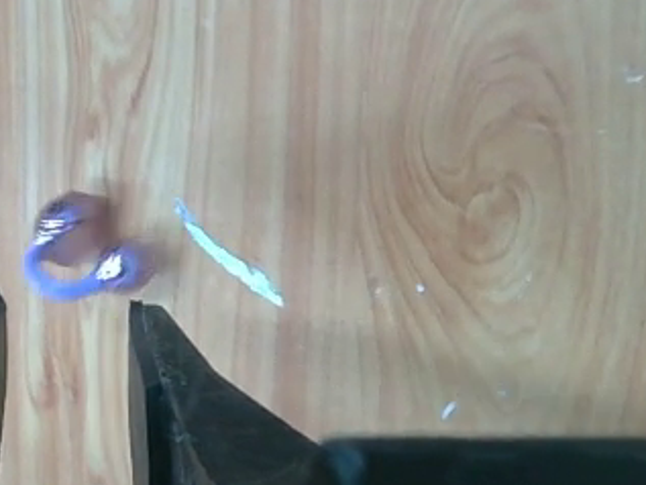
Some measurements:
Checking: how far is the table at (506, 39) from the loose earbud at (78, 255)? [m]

0.108

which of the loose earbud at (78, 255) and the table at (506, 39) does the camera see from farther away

loose earbud

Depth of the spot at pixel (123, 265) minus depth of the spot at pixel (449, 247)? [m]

0.028

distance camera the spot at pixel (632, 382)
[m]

0.173

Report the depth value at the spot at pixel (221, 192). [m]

0.196

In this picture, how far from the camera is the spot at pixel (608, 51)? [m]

0.164

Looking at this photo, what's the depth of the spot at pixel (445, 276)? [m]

0.182

